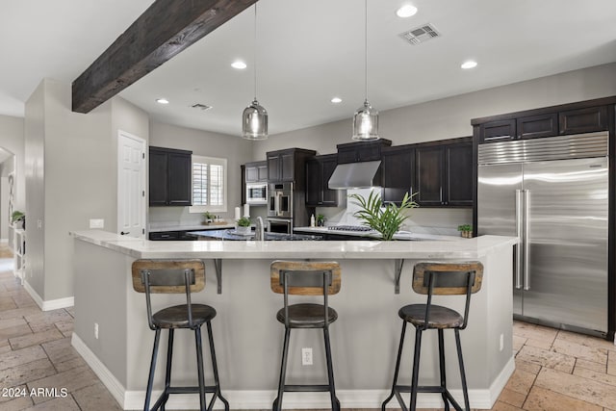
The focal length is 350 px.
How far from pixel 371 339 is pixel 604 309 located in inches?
107

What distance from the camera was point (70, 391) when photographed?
2535 millimetres

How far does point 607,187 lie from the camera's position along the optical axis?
344cm

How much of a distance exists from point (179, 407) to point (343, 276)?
1.36 meters

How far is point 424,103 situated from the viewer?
17.8 feet

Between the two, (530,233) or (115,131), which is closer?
(530,233)

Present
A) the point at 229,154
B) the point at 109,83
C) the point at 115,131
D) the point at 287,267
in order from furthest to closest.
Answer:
the point at 229,154, the point at 115,131, the point at 109,83, the point at 287,267

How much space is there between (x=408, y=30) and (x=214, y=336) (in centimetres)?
296

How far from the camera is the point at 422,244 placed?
2.39 metres

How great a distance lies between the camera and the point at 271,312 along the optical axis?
7.68 ft

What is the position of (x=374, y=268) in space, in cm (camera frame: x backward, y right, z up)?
(-235, 44, -42)

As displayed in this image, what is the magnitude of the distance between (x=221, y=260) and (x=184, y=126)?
5.54 metres

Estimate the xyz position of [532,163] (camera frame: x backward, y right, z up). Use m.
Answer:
(-3.84, 2.44, 0.46)

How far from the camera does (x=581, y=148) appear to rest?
3564 mm

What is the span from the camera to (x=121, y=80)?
3.37m

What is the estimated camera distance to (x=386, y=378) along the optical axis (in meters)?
2.35

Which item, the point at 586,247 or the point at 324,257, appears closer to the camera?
the point at 324,257

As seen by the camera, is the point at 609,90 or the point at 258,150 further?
the point at 258,150

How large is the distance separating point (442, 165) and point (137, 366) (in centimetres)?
426

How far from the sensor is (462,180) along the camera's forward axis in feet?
15.5

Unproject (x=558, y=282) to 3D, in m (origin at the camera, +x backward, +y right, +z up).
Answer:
(-3.70, 2.62, -0.80)

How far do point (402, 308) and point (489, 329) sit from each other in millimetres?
739

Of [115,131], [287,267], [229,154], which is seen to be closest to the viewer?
[287,267]
